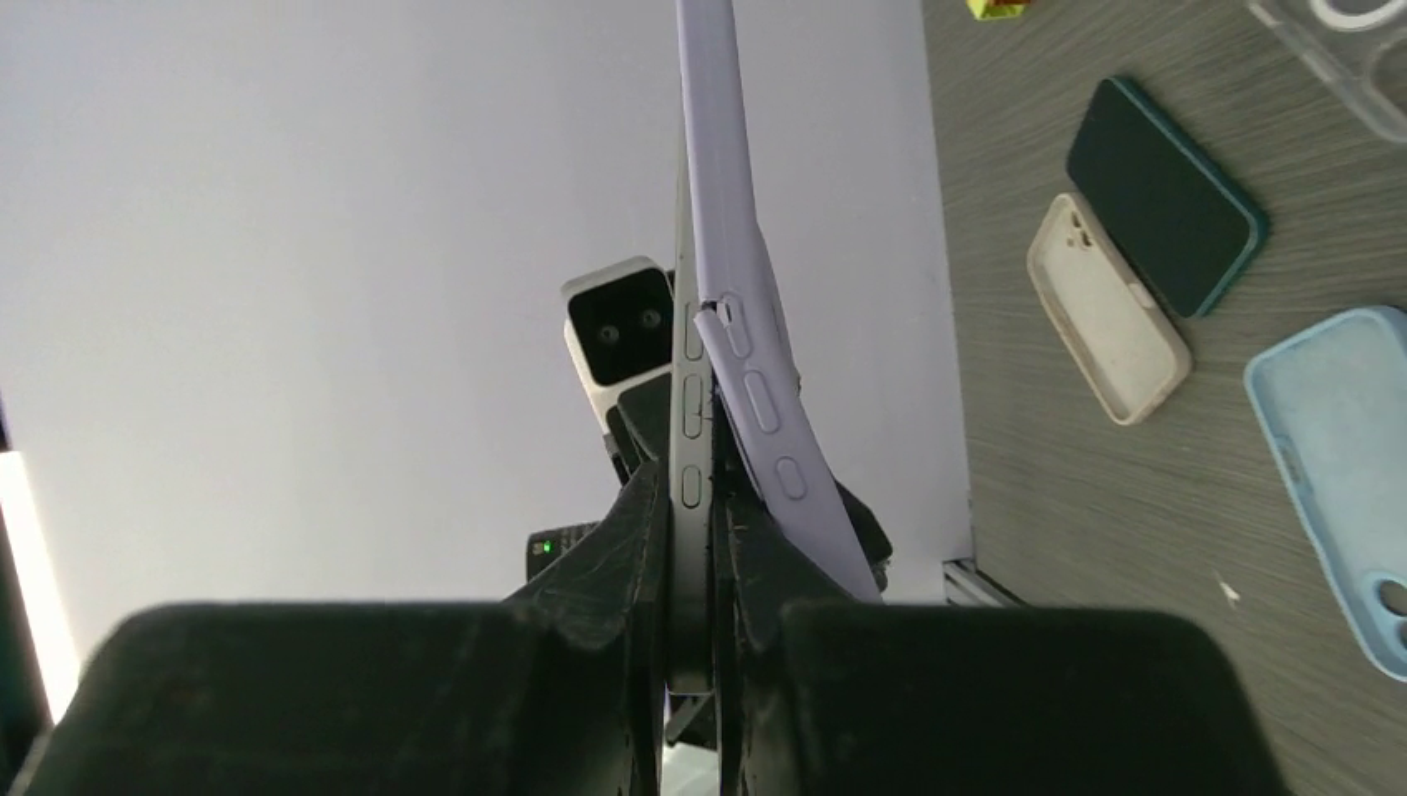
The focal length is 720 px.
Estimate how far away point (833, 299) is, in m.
0.763
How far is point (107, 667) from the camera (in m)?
0.033
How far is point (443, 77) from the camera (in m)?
0.702
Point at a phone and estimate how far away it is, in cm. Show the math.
Pixel: (1185, 223)
Edges: (1113, 238), (1200, 150)
Apparent size = √((1200 - 1113)² + (238 - 150)²) = 124 px
Physical size ≈ 7.1 cm
Distance from the camera = focal length · physical size / apparent size = 720 · 7.1 / 124 = 41.2 cm
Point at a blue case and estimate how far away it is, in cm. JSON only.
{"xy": [1326, 382], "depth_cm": 32.1}
